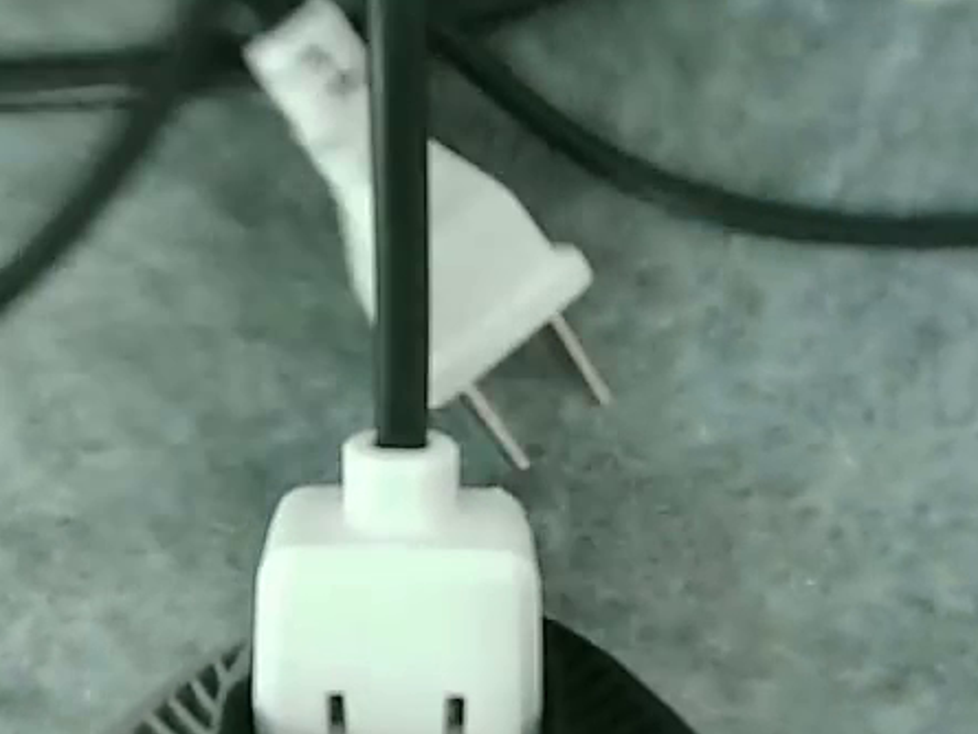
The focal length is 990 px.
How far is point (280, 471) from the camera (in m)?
0.124
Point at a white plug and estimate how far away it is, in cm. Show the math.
Position in the image: (398, 612)
Edges: (253, 684), (539, 684)
Span in the image = 539 - 253 = 286 px
Physical span ≈ 2.9 cm
Depth = focal length * physical span / span in the image = 990 * 2.9 / 286 = 10.0 cm
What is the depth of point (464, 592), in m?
0.098
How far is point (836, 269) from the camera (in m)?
0.119
